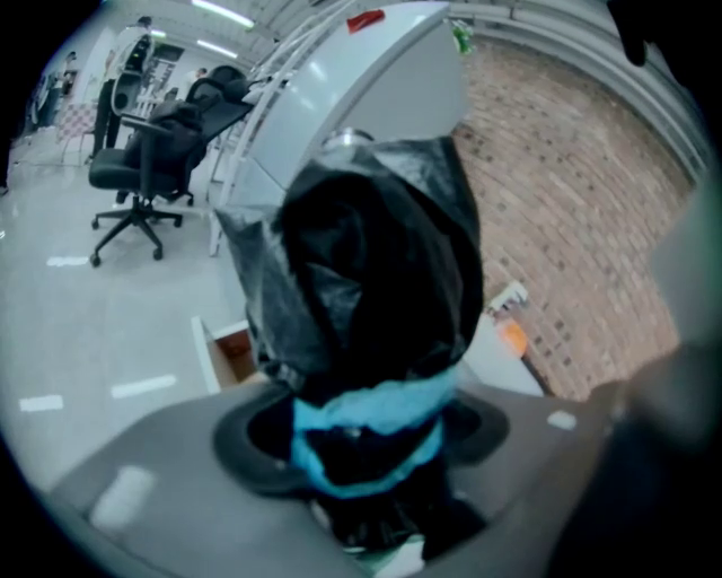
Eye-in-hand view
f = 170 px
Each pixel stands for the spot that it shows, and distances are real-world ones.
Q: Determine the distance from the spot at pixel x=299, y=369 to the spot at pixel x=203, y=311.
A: Looks like 929 mm.
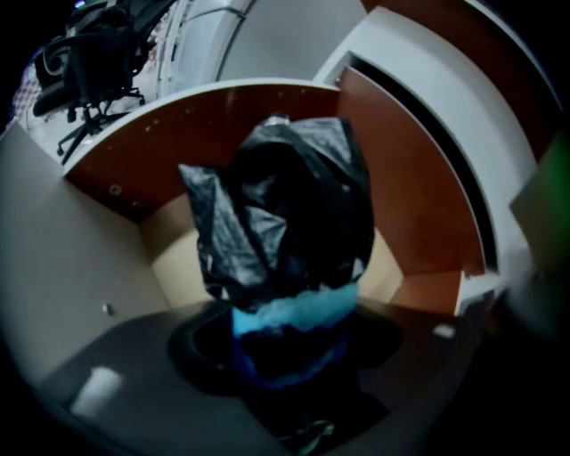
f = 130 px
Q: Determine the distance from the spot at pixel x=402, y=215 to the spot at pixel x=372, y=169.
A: Looks like 69 mm.
